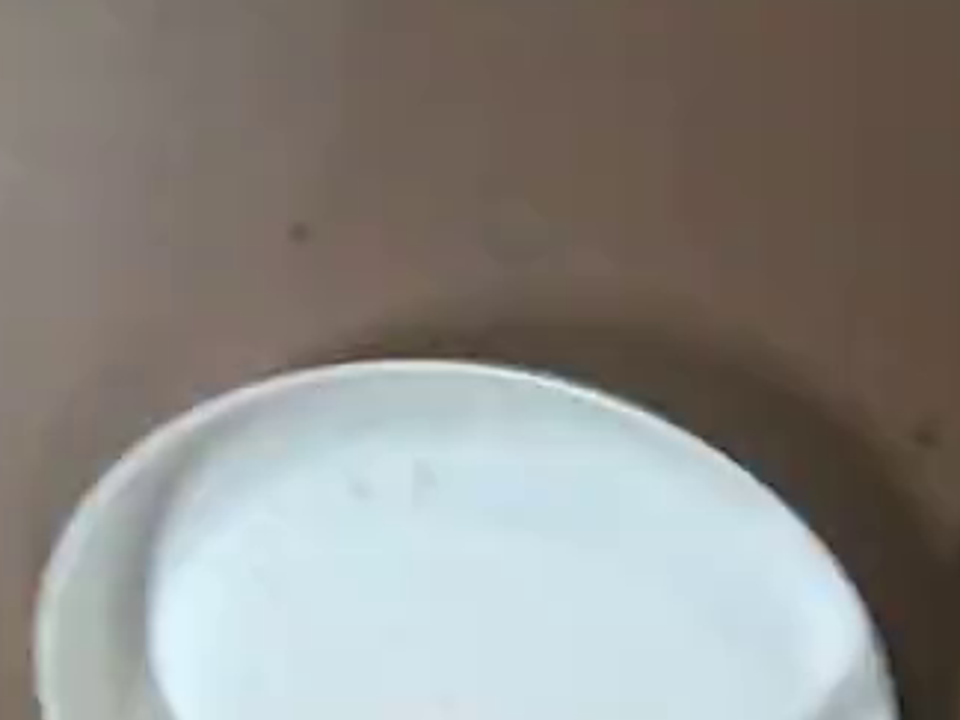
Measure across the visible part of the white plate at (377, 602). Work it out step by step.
Actual span ~ 17.8 cm
Edge pixels: (36, 622), (889, 696)
Span in pixels = sqrt((889 - 36)**2 + (696 - 622)**2) = 856 px
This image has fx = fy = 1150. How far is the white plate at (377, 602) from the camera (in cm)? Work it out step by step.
Distance from the camera = focal length * actual span / span in pixels = 1150 * 17.8 / 856 = 23.9 cm
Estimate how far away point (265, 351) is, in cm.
22.5
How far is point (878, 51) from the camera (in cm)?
19.0
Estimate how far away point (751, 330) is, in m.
0.22
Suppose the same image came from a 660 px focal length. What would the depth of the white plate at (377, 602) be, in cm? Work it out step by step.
Distance from the camera = focal length * actual span / span in pixels = 660 * 17.8 / 856 = 13.7 cm
